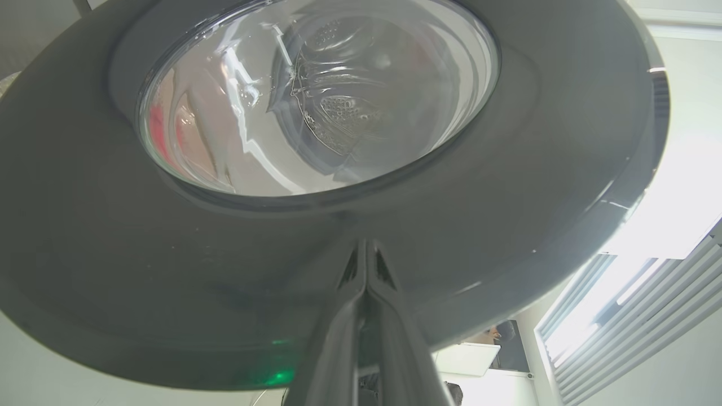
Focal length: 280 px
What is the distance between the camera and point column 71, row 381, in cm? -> 46.2 centimeters
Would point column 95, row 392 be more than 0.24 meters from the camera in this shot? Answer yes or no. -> Yes
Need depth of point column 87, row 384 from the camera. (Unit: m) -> 0.497 meters
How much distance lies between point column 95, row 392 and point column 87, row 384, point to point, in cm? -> 2.9 centimeters
